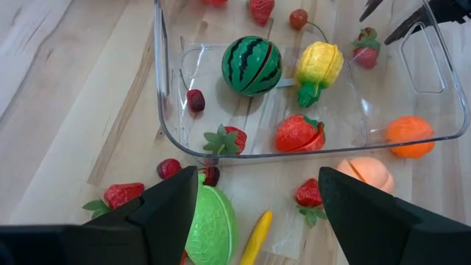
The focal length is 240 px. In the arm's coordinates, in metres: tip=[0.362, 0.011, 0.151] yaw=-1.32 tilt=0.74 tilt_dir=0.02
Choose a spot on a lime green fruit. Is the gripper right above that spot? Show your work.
Lime green fruit: at (211, 224)
Going straight down, the gripper lands at: (223, 200)
Error right in the picture ≈ -0.009 m
Error up in the picture ≈ -0.020 m
Picture right, in the arm's axes = (cos(yaw), sin(yaw)) = (cos(-1.32), sin(-1.32)) = (0.248, -0.969)
Picture up, in the arm's axes = (-sin(yaw), cos(yaw)) = (0.969, 0.248)
Move = error right × picture right + error up × picture up = -0.009 × (0.248, -0.969) + (-0.020) × (0.969, 0.248) = (-0.022, 0.004) m
Target = tip + move = (0.362, 0.011) + (-0.022, 0.004) = (0.340, 0.015) m
Length of the move = √((-0.022)² + 0.004²) = 0.022 m
Lined up (within 0.02 m)? 0.022 ≥ 0.02, so no
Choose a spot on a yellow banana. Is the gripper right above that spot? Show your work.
Yellow banana: at (255, 237)
Going straight down, the gripper lands at: (223, 200)
Error right in the picture ≈ 0.037 m
Error up in the picture ≈ -0.031 m
Picture right, in the arm's axes = (cos(yaw), sin(yaw)) = (cos(-1.32), sin(-1.32)) = (0.248, -0.969)
Picture up, in the arm's axes = (-sin(yaw), cos(yaw)) = (0.969, 0.248)
Move = error right × picture right + error up × picture up = 0.037 × (0.248, -0.969) + (-0.031) × (0.969, 0.248) = (-0.021, -0.044) m
Target = tip + move = (0.362, 0.011) + (-0.021, -0.044) = (0.341, -0.033) m
Length of the move = √((-0.021)² + (-0.044)²) = 0.049 m
Lined up (within 0.02 m)? 0.049 ≥ 0.02, so no
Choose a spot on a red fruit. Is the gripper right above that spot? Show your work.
Red fruit: at (299, 134)
Going straight down, the gripper lands at: (223, 200)
Error right in the picture ≈ 0.074 m
Error up in the picture ≈ 0.065 m
Picture right, in the arm's axes = (cos(yaw), sin(yaw)) = (cos(-1.32), sin(-1.32)) = (0.248, -0.969)
Picture up, in the arm's axes = (-sin(yaw), cos(yaw)) = (0.969, 0.248)
Move = error right × picture right + error up × picture up = 0.074 × (0.248, -0.969) + 0.065 × (0.969, 0.248) = (0.081, -0.056) m
Target = tip + move = (0.362, 0.011) + (0.081, -0.056) = (0.443, -0.045) m
Length of the move = √(0.081² + (-0.056)²) = 0.098 m
Lined up (within 0.02 m)? 0.098 ≥ 0.02, so no
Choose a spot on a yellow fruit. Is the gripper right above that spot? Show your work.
Yellow fruit: at (318, 68)
Going straight down, the gripper lands at: (223, 200)
Error right in the picture ≈ 0.101 m
Error up in the picture ≈ 0.143 m
Picture right, in the arm's axes = (cos(yaw), sin(yaw)) = (cos(-1.32), sin(-1.32)) = (0.248, -0.969)
Picture up, in the arm's axes = (-sin(yaw), cos(yaw)) = (0.969, 0.248)
Move = error right × picture right + error up × picture up = 0.101 × (0.248, -0.969) + 0.143 × (0.969, 0.248) = (0.164, -0.062) m
Target = tip + move = (0.362, 0.011) + (0.164, -0.062) = (0.526, -0.051) m
Length of the move = √(0.164² + (-0.062)²) = 0.175 m
Lined up (within 0.02 m)? 0.175 ≥ 0.02, so no
